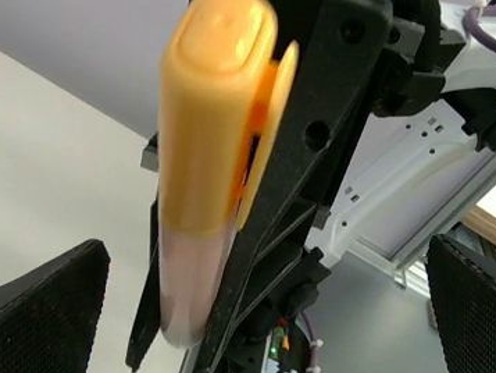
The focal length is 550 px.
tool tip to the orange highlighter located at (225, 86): 8.2 centimetres
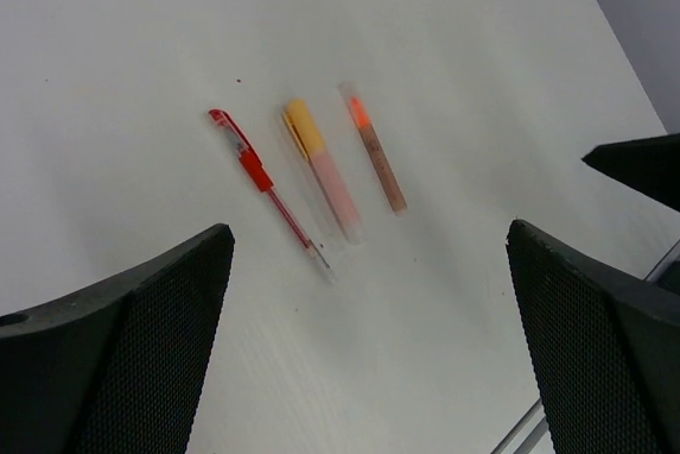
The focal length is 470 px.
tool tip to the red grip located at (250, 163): 19.8 centimetres
